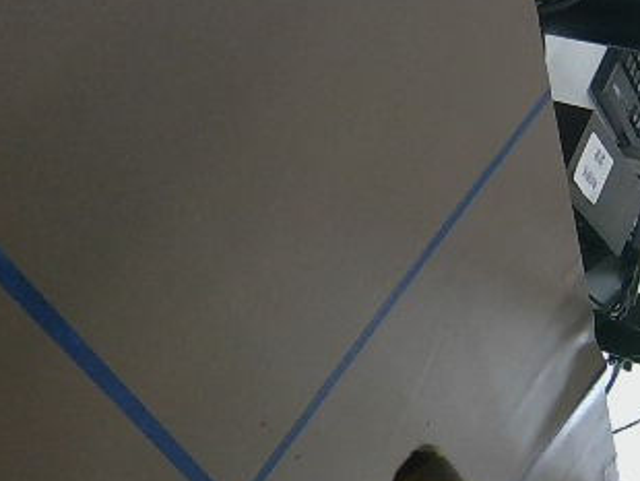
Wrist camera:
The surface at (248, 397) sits 57 centimeters from the camera.
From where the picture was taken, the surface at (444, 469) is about 19 centimeters away.
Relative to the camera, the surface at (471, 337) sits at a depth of 78 centimeters.
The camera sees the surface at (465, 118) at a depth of 66 centimeters.
